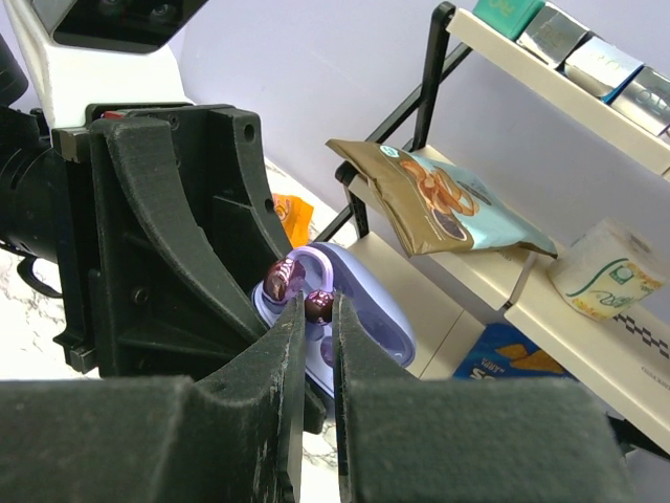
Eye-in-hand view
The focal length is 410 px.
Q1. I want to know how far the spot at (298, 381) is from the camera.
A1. 0.111 meters

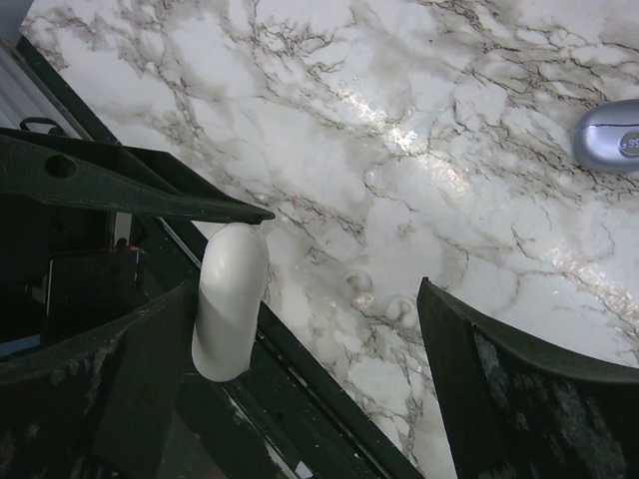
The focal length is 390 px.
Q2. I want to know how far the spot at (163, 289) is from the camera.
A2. 0.420 meters

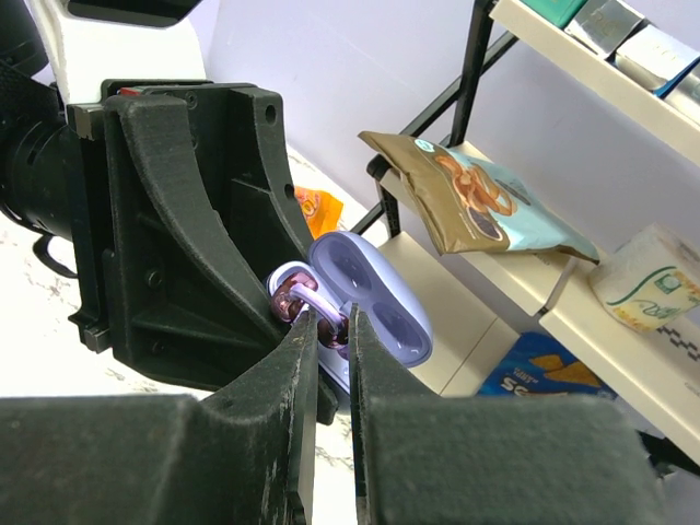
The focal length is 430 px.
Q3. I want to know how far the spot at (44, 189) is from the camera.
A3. 0.159 meters

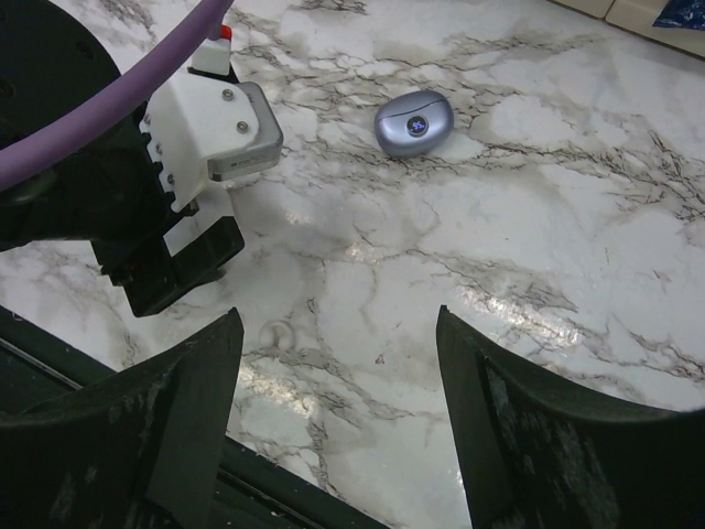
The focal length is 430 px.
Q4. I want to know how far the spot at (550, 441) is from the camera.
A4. 0.063 meters

